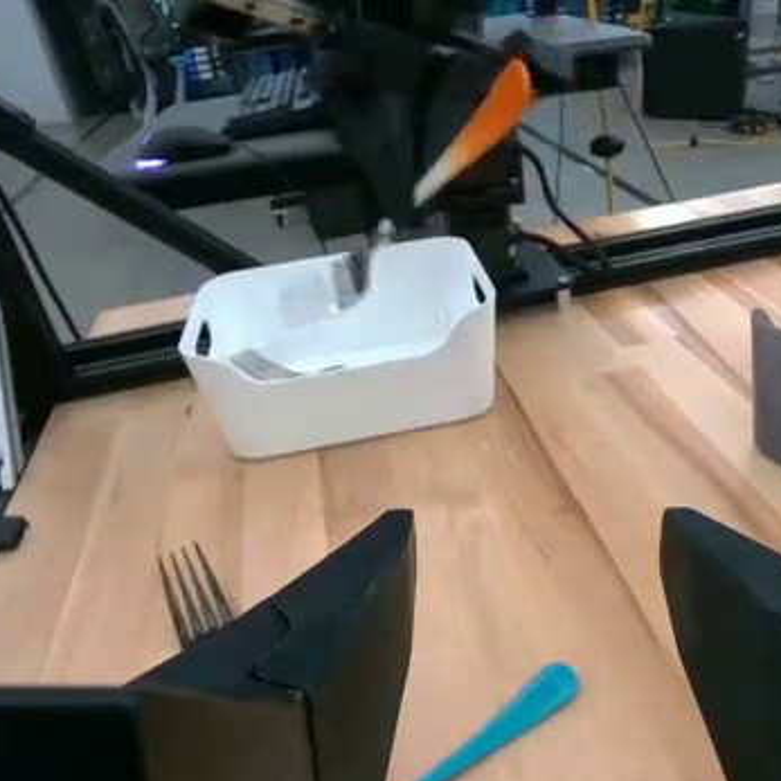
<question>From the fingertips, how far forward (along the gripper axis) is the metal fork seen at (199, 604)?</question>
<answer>Something like 8.2 inches.</answer>
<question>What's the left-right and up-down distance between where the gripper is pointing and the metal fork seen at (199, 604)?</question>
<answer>It needs 5.9 inches to the left and 6.4 inches down.</answer>
